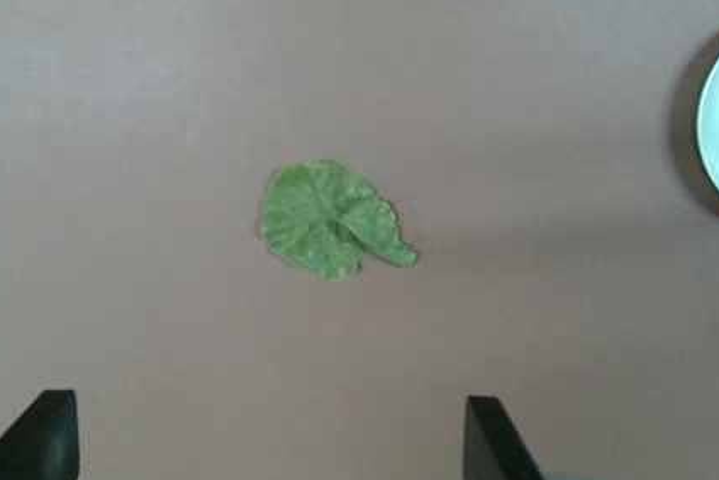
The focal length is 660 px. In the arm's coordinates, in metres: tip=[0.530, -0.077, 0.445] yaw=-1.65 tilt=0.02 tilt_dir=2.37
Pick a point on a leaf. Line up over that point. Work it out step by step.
Leaf: at (326, 216)
Spot straight below the gripper: (310, 197)
Error right in the picture ≈ 0.013 m
Error up in the picture ≈ -0.018 m
Picture right, in the arm's axes = (cos(yaw), sin(yaw)) = (cos(-1.65), sin(-1.65)) = (-0.079, -0.997)
Picture up, in the arm's axes = (-sin(yaw), cos(yaw)) = (0.997, -0.079)
Move = error right × picture right + error up × picture up = 0.013 × (-0.079, -0.997) + (-0.018) × (0.997, -0.079) = (-0.019, -0.012) m
New position = tip + move = (0.530, -0.077) + (-0.019, -0.012) = (0.511, -0.089) m
Distance to move = √((-0.019)² + (-0.012)²) = 0.022 m
Lined up before moving (within 0.02 m)? 0.022 ≥ 0.02, so no
